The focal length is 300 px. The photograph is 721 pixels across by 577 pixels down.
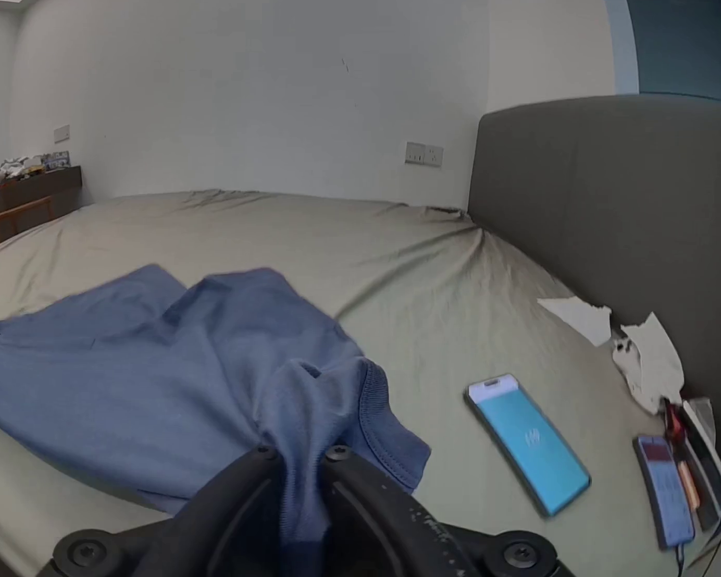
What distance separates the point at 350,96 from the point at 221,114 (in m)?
0.621

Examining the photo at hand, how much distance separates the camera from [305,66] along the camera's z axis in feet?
3.581

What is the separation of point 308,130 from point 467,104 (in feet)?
2.508

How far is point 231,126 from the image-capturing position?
47.08 inches

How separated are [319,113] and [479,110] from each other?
0.759 meters

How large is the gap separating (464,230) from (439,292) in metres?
0.450

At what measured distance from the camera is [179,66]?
1.004 metres

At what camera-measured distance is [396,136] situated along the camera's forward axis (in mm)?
1267

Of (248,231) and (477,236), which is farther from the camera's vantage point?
(477,236)

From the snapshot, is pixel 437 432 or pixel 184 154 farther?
pixel 184 154

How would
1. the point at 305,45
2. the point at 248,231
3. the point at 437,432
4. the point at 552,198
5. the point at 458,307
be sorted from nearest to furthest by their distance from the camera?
1. the point at 437,432
2. the point at 458,307
3. the point at 248,231
4. the point at 552,198
5. the point at 305,45

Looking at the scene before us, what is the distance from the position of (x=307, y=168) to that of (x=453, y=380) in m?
1.284

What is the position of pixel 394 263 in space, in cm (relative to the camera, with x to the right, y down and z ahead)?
(5.8, -4.2, 49.8)

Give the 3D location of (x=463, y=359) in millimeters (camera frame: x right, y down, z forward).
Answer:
(114, 75, 306)

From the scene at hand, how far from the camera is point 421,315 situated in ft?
1.212

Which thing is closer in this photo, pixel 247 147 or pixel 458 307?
pixel 458 307

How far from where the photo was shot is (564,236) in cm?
68.3

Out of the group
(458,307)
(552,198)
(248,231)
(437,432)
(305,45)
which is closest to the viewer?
(437,432)

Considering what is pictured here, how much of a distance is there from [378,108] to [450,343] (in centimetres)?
124.1

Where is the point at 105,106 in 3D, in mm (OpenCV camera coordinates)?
(-1356, -1068, 1014)

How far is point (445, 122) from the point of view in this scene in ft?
4.054

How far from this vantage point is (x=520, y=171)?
89.2 centimetres

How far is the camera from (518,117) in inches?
34.92
